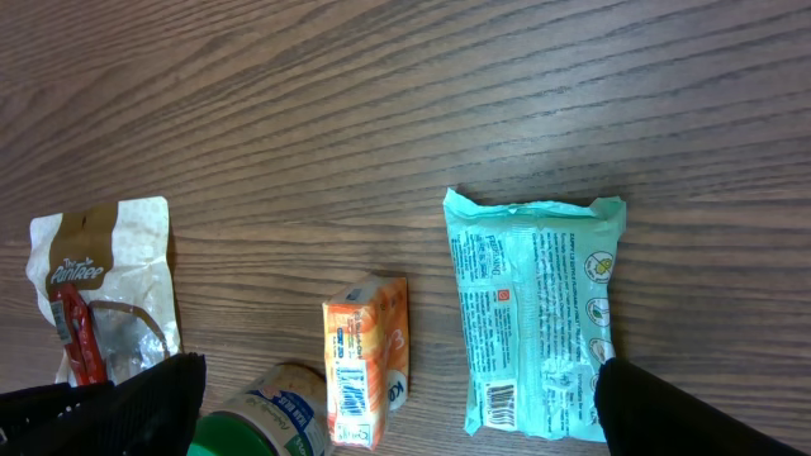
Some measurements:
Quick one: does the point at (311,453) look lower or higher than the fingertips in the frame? lower
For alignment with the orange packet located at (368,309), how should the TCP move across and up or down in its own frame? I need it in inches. left by 0.6 and down by 1.6
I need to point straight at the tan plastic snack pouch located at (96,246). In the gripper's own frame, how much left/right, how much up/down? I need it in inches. left by 8.9 and down by 2.6
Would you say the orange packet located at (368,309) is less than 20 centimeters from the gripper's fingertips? yes
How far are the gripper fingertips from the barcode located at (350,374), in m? 0.105
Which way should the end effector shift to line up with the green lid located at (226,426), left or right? left
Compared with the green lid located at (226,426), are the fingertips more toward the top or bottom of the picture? top
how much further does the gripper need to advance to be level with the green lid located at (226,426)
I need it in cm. 7.1
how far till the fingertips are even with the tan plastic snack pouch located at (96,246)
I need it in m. 0.192
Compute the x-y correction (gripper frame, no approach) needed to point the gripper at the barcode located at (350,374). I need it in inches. left by 1.0 and down by 2.8
